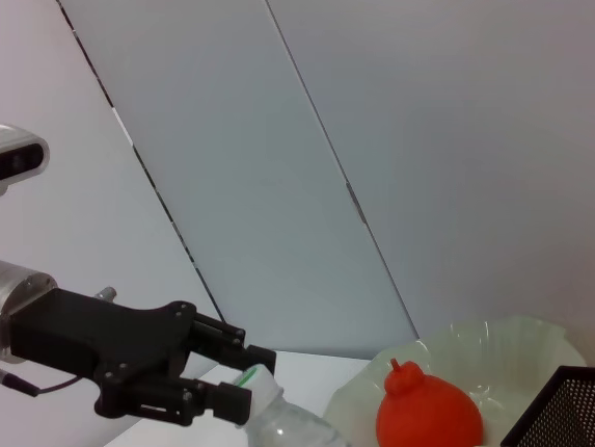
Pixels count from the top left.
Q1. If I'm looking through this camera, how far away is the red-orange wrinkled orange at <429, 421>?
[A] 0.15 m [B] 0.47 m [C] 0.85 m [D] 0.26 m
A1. B

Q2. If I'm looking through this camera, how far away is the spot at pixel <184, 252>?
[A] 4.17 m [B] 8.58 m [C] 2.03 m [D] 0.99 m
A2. D

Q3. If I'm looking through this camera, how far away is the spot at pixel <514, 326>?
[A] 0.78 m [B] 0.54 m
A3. B

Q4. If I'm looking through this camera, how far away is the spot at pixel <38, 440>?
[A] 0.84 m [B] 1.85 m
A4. A

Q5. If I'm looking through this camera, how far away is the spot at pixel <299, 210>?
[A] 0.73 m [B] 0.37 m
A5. A

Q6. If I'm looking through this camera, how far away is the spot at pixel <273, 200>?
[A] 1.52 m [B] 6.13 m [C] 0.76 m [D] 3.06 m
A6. C

